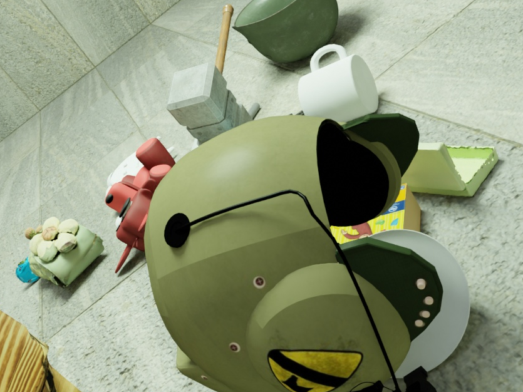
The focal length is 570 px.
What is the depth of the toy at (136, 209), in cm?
97.7
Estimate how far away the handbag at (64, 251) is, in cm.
106.1
